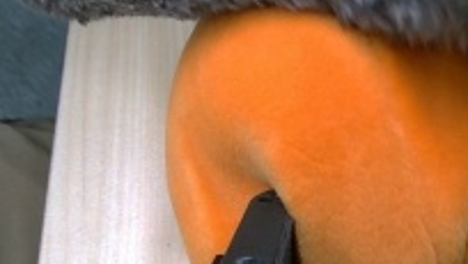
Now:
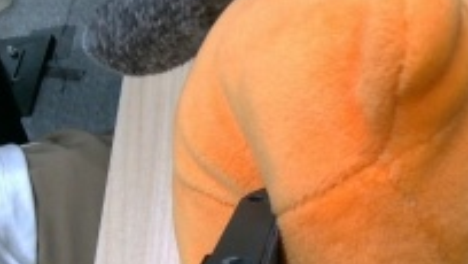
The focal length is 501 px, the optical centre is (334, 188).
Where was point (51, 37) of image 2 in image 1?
out of view
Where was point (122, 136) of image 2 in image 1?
[62, 162]
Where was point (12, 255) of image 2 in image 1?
out of view
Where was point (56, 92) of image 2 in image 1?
out of view
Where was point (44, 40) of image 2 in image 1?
out of view
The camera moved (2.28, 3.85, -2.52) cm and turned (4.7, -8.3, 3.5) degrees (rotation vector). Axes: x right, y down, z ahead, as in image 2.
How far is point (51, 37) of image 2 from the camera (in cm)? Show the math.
In image 1: out of view, so can't triangulate
Depth by eye: about 134.5 cm
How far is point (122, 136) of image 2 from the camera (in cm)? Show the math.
In image 1: (62, 162)
Lens distortion: small
With the camera's turn undone = (62, 162) rotated by (-4.7, 8.3, -3.5) degrees = (150, 217)
Disparity in y = 217 - 136 = 81 px
Pixels from centre = 217 - 188 = 29 px
Depth = (focal length * move down - pixels from centre * move ahead) / disparity = (501 * 3.85 - 29 * (-2.52)) / 81 = (1928.85 - (-73.08)) / 81 = 2001.93 / 81 = 24.7 cm
